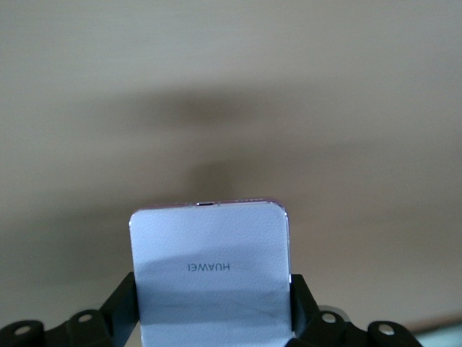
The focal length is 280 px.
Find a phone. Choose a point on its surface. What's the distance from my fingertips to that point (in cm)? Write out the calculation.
Where the fingertips would meet: at (215, 282), depth ~ 16.4 cm
Phone: at (212, 260), depth ~ 12.7 cm
Forward = object depth - fingertip depth = 12.7 - 16.4 = -3.7 cm
Right of the fingertips ~ 0.1 cm
Down from the fingertips ~ -2.4 cm
Distance = sqrt(forward**2 + right**2 + down**2) = sqrt((-3.7)**2 + 0.1**2 + (-2.4)**2) = 4.4 cm
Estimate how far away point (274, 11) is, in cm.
20.7
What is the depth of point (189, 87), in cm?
21.7
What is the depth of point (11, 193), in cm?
22.5
